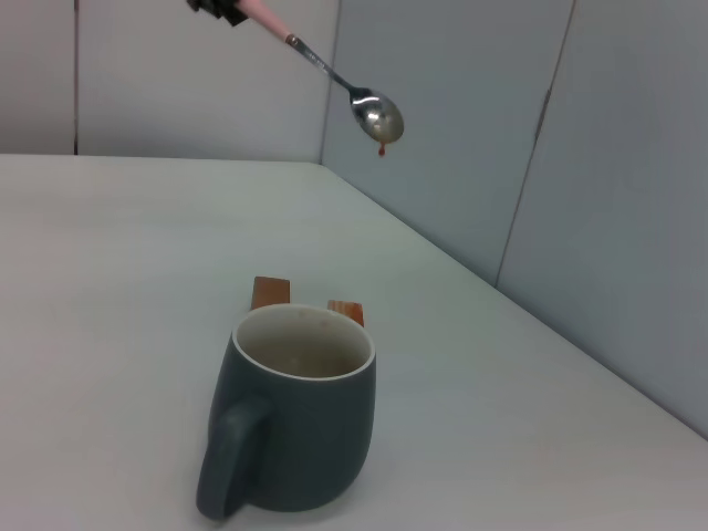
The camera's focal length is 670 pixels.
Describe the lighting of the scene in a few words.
Soft, even and slightly dim
the depth at pixel x=219, y=120, in centimeters?
94.8
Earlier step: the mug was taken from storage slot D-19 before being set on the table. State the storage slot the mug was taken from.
Slot D-19
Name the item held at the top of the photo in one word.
Spoon
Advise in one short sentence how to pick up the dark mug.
Grasp it by its handle and keep it upright to avoid spilling.
